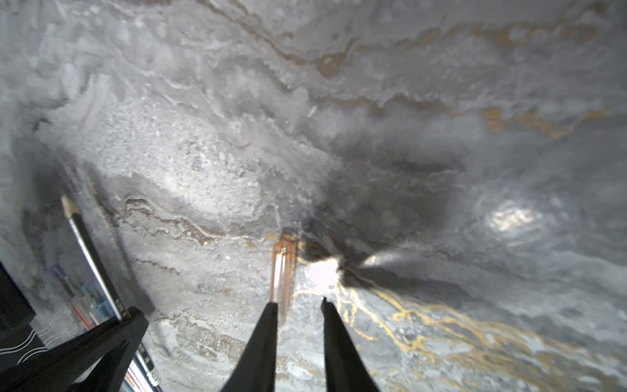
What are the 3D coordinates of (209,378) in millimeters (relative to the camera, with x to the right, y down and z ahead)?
(-85, 157, 197)

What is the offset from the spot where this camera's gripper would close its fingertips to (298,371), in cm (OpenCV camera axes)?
(-0.4, 5.6, 4.4)

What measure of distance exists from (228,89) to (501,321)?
136 mm

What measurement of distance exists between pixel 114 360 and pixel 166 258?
10.3 centimetres

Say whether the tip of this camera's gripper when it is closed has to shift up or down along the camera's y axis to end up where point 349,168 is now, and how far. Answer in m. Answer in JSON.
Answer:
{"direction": "up", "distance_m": 0.059}

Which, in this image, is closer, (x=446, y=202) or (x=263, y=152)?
(x=446, y=202)

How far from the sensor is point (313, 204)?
0.314 ft

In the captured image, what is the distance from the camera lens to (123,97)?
12.4cm

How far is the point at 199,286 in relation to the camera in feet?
0.509

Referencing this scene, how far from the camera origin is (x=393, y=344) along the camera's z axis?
0.103m

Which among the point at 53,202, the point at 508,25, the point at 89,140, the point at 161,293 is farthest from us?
the point at 53,202

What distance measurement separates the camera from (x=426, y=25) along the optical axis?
0.062 metres

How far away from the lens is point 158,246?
0.160m

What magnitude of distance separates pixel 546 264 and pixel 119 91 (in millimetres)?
202

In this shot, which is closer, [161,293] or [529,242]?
[529,242]

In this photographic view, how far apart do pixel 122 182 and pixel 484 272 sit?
206 mm

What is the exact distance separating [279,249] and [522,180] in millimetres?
95

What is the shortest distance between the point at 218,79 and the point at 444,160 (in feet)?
0.305

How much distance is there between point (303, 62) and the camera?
79 mm

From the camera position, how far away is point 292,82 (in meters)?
0.083

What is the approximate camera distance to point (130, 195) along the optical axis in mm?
153

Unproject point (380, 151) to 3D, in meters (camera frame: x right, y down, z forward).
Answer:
(0.027, -0.013, 0.078)

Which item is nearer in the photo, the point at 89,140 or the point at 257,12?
the point at 257,12

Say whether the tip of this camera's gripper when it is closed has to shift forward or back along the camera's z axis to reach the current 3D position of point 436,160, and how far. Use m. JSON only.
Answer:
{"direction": "back", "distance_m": 0.024}

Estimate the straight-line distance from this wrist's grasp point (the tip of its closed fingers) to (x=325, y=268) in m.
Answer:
0.022

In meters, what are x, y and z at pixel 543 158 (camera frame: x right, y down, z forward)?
(0.067, -0.009, 0.061)

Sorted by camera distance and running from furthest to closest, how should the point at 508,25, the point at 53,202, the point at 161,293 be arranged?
the point at 53,202 → the point at 161,293 → the point at 508,25
